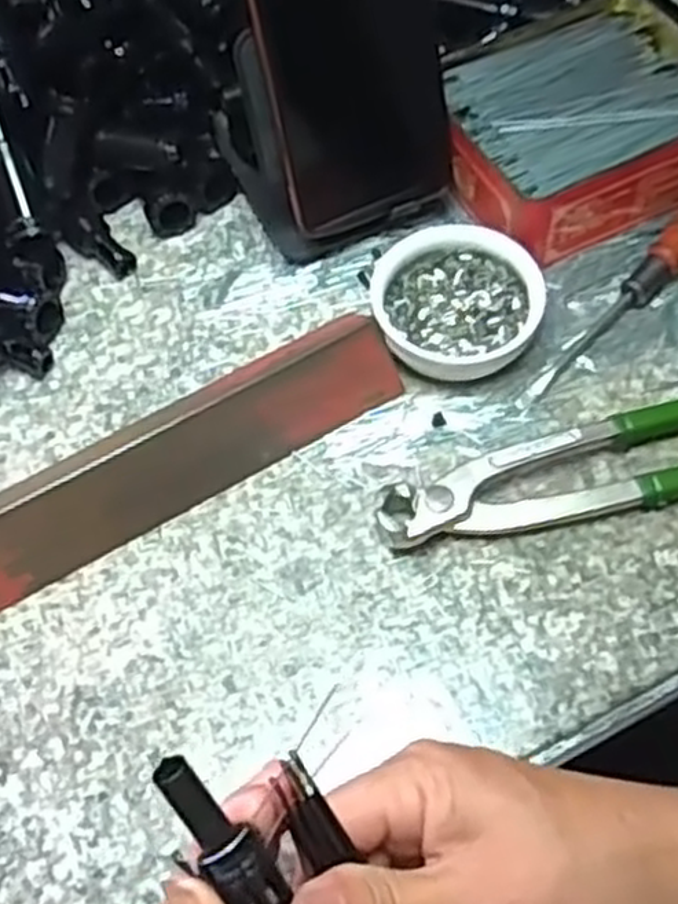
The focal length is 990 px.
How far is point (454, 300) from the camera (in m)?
0.42
